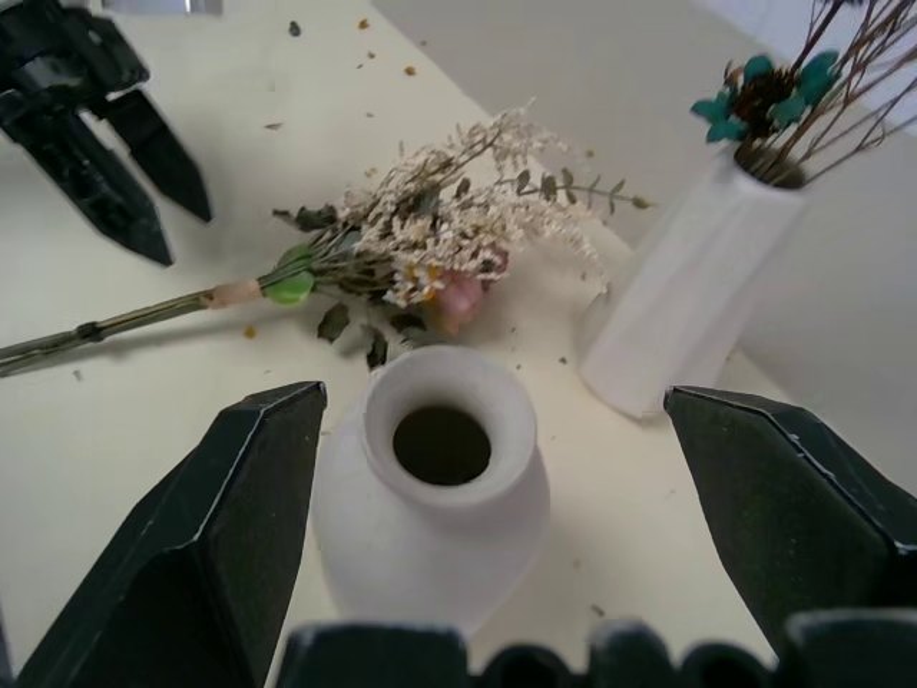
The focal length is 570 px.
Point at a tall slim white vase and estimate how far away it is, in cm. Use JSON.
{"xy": [666, 330], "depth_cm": 29.4}
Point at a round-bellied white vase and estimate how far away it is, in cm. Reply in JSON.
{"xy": [473, 552], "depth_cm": 16.3}
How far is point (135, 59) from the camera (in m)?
0.256
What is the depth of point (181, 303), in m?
0.303
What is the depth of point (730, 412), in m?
0.085
